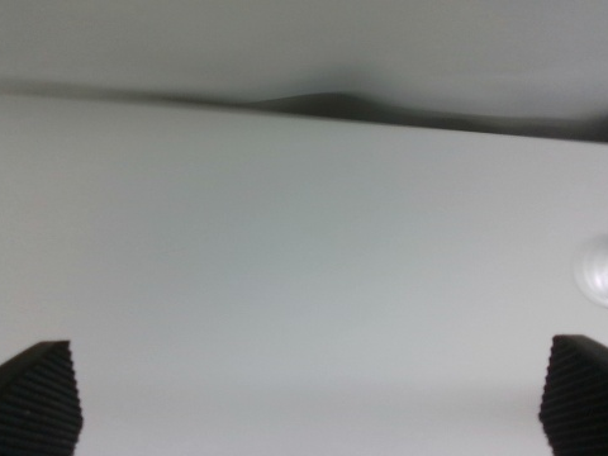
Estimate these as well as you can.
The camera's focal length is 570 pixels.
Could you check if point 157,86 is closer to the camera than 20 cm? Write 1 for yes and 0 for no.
0
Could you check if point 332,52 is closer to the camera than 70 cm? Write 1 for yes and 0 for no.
1
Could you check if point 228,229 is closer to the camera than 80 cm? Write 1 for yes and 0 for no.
1
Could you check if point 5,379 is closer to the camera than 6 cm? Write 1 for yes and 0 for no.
0
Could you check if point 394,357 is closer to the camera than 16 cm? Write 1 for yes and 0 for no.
0
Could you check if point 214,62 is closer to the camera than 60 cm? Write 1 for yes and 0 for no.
1
